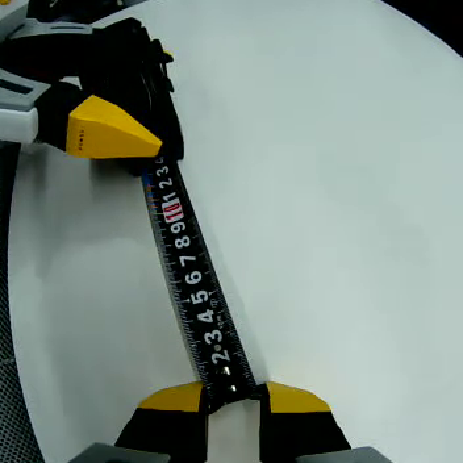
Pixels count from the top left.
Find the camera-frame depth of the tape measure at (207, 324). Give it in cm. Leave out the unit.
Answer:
11.4
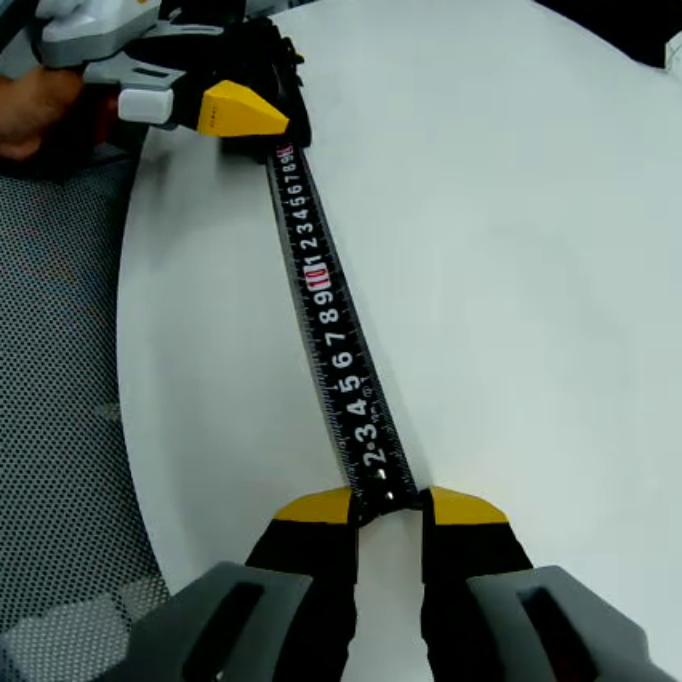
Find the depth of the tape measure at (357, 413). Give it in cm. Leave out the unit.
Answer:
11.4
